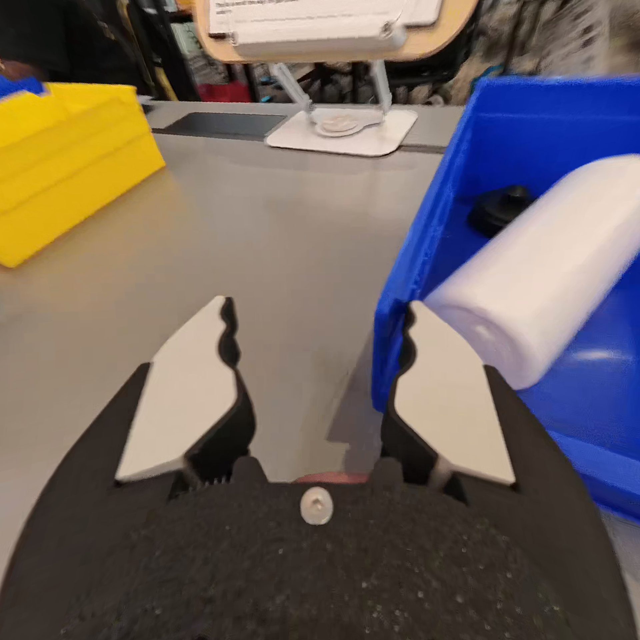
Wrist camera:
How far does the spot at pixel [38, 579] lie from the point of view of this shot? 43 mm
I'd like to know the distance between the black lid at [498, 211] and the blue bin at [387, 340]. 215 mm
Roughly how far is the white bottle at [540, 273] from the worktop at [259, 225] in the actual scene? 278 mm
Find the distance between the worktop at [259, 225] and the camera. 325 mm
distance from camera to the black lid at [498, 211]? 252 mm
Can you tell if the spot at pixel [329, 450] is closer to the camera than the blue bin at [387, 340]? No
